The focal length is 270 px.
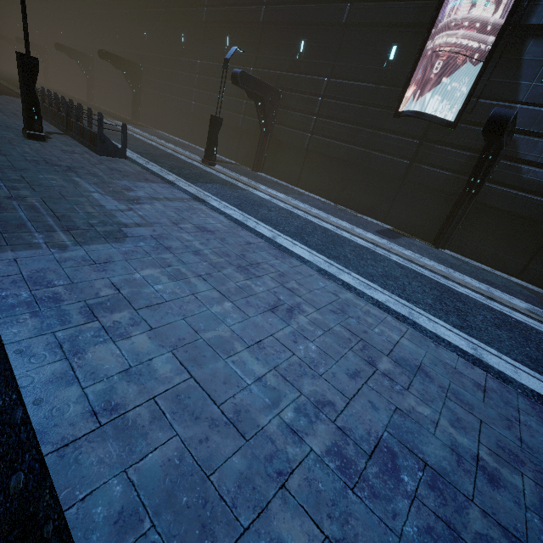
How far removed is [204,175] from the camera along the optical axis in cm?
1241

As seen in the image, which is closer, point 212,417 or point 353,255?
point 212,417

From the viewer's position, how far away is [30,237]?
418cm

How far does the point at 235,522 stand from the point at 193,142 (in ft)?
84.6

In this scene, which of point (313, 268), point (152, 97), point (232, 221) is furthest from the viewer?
point (152, 97)

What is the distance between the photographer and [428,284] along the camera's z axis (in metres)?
7.42

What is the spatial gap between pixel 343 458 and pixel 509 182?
13.2 m

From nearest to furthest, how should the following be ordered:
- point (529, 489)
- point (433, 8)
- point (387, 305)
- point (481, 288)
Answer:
point (529, 489), point (387, 305), point (481, 288), point (433, 8)

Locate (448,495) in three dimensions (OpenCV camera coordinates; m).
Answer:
(1.57, 1.99, 2.41)

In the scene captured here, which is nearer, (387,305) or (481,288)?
(387,305)

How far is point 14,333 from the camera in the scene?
8.68ft

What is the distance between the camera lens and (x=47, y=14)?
128ft

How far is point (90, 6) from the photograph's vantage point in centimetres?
3041

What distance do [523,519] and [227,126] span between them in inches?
900

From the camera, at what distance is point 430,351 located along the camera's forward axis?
4.44 meters

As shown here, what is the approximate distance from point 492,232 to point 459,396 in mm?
11012

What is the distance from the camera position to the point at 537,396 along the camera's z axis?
163 inches

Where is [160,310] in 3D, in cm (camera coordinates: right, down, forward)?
(-143, 51, 351)

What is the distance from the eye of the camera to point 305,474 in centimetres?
224

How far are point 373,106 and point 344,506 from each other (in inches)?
633

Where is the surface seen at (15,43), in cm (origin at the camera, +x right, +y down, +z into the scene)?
(-4358, -3881, 4625)

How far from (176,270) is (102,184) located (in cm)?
472

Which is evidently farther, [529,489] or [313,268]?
[313,268]
